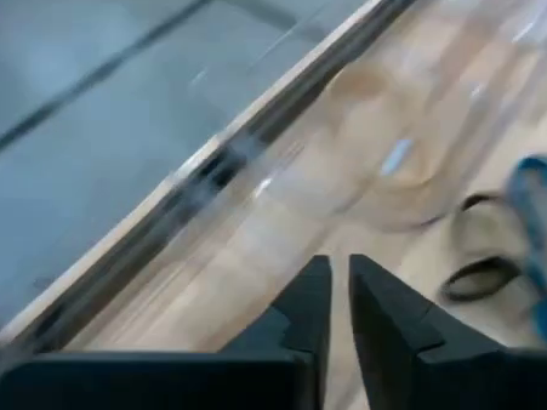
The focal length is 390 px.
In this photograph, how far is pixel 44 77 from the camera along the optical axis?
5.727 feet

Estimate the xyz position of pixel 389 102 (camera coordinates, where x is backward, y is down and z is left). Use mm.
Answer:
(-352, -94, -107)

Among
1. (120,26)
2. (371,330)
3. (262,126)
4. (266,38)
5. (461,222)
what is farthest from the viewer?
(120,26)

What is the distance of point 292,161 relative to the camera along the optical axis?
331mm

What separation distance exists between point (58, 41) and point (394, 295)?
7.129ft

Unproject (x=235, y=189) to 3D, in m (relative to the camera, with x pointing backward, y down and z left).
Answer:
(-0.323, -0.012, 0.030)

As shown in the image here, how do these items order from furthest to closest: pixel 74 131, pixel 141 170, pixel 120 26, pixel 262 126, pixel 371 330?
pixel 120 26
pixel 74 131
pixel 141 170
pixel 262 126
pixel 371 330

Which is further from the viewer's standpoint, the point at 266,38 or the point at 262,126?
the point at 266,38

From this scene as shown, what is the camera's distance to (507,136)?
0.33 metres

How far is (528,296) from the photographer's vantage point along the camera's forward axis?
0.844 feet

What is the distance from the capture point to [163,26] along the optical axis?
185.2 centimetres

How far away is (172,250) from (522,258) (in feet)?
0.84

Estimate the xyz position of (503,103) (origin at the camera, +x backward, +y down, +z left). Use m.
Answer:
(-0.345, -0.094, -0.213)

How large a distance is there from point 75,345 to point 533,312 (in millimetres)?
310

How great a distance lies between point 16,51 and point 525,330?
220.5 cm

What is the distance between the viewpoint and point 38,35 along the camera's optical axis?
6.211 ft

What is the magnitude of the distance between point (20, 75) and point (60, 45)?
22.2 cm

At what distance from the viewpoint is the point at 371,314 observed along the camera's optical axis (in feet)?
0.26

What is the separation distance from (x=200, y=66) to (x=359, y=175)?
5.031 feet

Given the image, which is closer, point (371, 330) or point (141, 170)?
point (371, 330)

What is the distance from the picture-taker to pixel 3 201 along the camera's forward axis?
143.9 centimetres

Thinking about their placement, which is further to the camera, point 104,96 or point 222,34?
point 222,34

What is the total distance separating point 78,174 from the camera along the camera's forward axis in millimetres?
1468
